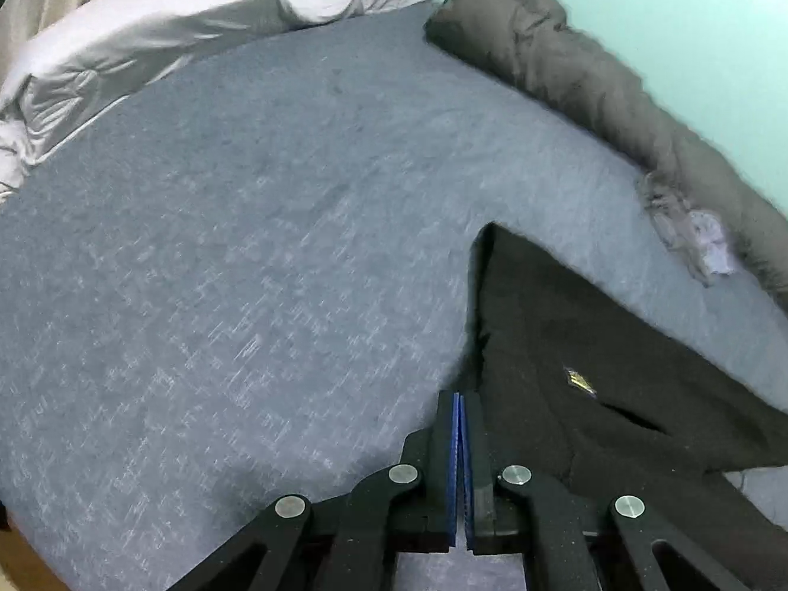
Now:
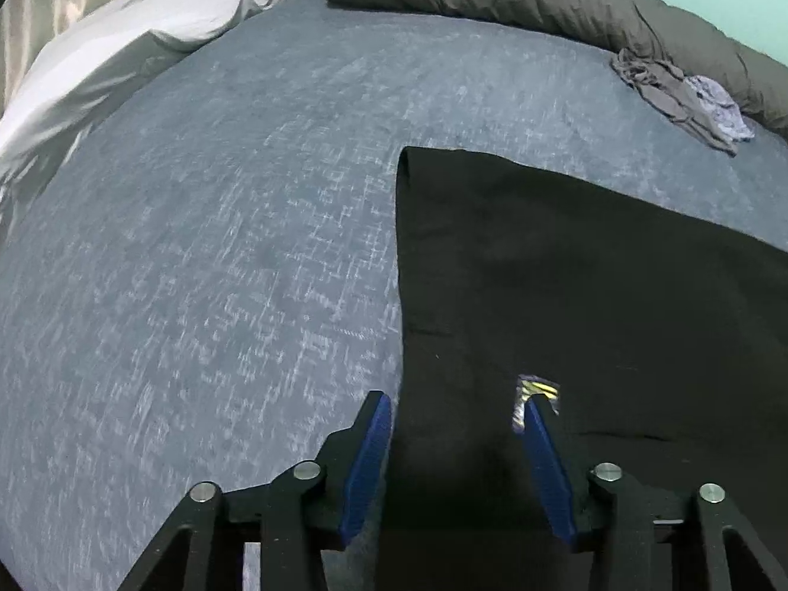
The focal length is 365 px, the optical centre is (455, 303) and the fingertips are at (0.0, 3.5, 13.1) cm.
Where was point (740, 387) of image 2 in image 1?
[665, 454]
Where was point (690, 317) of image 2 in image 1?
[643, 399]
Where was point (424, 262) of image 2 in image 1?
[493, 314]
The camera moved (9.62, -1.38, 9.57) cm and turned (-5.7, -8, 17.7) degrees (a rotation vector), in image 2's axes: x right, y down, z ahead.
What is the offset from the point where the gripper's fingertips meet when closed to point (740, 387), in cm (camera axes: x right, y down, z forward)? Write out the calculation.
In image 1: (665, 454)
Lens distortion: large, but it has little effect on this depth
Without the rotation = (665, 454) rotated by (5.7, 8, -17.7) degrees = (766, 344)
Shift in y = 344 − 387 = -43 px
Pixels from centre = 344 − 303 = 41 px
Depth = (focal length × move down − pixels from centre × move ahead) / shift = (365 × (-1.38) − 41 × 9.57) / (-43) = (-503.7 − 392.37) / (-43) = -896.07 / (-43) = 20.8 cm
Right of the camera ≈ 21.5 cm
Down from the camera ≈ 6.4 cm
From the fingertips = (right, down, depth) − fingertips = (21.5, 6.4, 20.8) − (0.0, 3.5, 13.1) = (21.5, 2.9, 7.7) cm
If I closed now, would that point be between the fingertips? no
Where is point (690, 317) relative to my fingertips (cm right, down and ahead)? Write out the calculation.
In image 1: (643, 399)
Lens distortion: too large to triangulate
Estimated depth ≈ 23.5 cm
Right of the camera ≈ 17.8 cm
Down from the camera ≈ 1.1 cm
From the fingertips = (right, down, depth) − fingertips = (17.8, 1.1, 23.5) − (0.0, 3.5, 13.1) = (17.8, -2.4, 10.4) cm
If I closed now, would that point be between the fingertips? no
